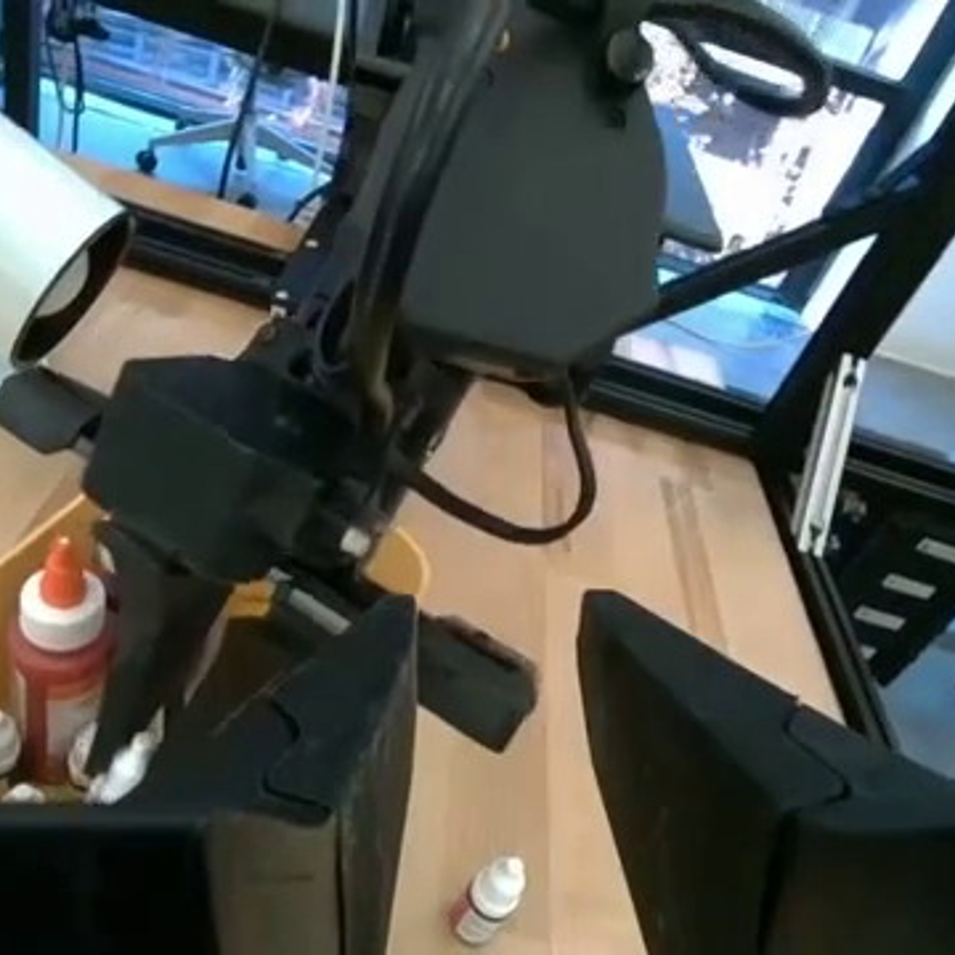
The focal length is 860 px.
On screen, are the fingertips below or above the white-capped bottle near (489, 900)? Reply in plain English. In the picture, the fingertips are above the white-capped bottle near (489, 900).
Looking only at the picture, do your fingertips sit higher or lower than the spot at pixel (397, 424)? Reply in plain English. In the picture, the fingertips appear lower than the spot at pixel (397, 424).
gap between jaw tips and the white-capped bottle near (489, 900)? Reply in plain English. The separation between the fingertips and the white-capped bottle near (489, 900) measures 254 mm.
